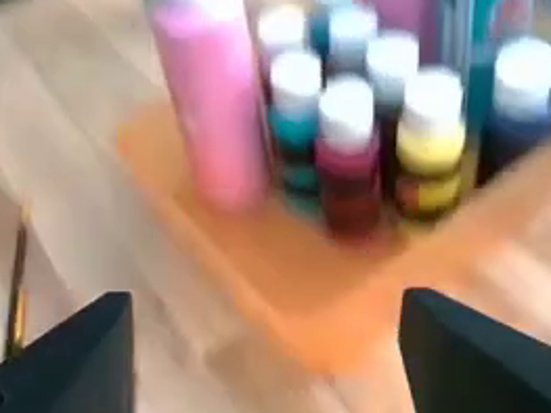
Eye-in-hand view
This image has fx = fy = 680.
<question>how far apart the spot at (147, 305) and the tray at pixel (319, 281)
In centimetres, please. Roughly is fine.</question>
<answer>about 10 cm</answer>
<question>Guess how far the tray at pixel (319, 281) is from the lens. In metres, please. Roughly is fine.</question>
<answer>about 0.39 m</answer>
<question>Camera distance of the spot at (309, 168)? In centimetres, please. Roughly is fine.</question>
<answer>about 39 cm</answer>
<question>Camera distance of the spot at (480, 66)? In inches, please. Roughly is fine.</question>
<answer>about 15 in</answer>
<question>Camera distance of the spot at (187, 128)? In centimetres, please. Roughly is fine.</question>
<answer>about 39 cm</answer>
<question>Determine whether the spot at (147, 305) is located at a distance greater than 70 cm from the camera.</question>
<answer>no</answer>
